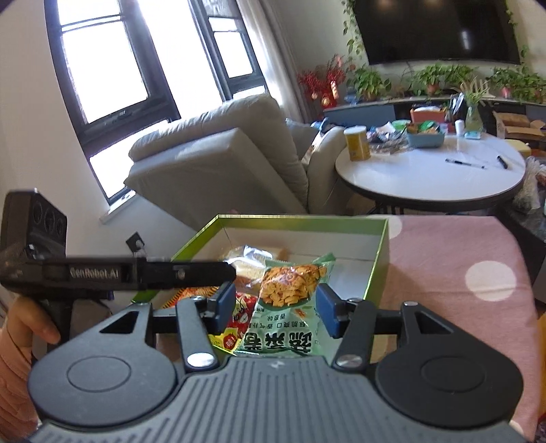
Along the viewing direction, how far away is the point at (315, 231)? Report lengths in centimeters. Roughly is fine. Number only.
32
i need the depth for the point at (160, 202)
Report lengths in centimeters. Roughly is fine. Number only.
83
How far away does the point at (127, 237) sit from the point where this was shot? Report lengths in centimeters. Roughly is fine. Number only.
104
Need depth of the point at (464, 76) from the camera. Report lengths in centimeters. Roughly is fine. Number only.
135
